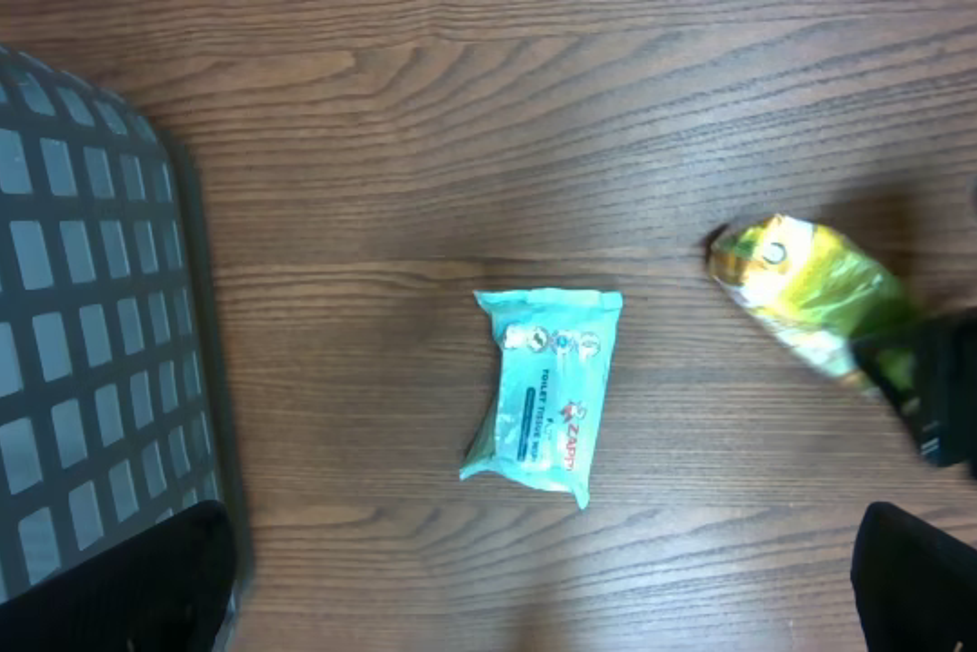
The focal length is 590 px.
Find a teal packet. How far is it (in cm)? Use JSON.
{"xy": [554, 325], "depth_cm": 33.9}
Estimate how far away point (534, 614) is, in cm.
39.7
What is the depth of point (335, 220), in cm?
36.1
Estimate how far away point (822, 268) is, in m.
0.29
